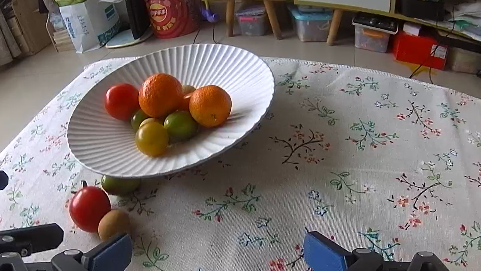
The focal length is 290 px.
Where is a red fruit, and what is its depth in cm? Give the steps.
Location: (119, 100)
Opposite edges: (121, 83), (121, 120)
Size in the image = 120 - 83 = 37 px
Actual size: about 3.6 cm
Distance from the camera = focal length * actual size / size in the image = 290 * 3.6 / 37 = 28.2 cm
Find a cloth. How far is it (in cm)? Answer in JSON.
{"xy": [394, 166], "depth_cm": 21.5}
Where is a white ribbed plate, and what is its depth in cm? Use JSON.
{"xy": [100, 141], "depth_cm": 25.4}
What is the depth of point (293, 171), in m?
0.226
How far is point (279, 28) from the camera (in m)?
1.077
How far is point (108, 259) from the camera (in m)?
0.102
